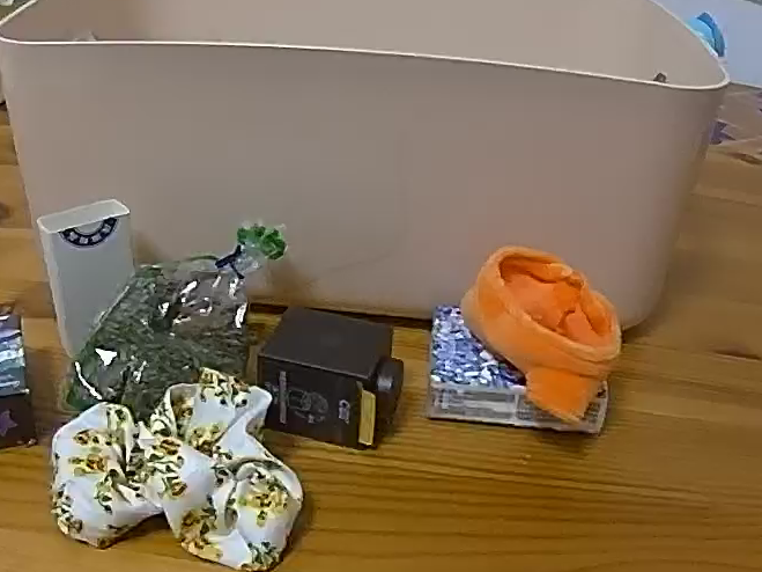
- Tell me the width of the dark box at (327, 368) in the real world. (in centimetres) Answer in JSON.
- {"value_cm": 4.9}
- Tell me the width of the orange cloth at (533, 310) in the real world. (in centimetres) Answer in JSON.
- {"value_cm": 5.7}
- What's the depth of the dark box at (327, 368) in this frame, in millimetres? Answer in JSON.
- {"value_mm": 284}
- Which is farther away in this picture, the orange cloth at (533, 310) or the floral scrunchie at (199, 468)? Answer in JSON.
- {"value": "orange cloth"}
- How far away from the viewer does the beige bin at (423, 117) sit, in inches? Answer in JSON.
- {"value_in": 11.4}
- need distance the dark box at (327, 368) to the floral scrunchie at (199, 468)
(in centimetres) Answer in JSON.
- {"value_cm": 5.8}
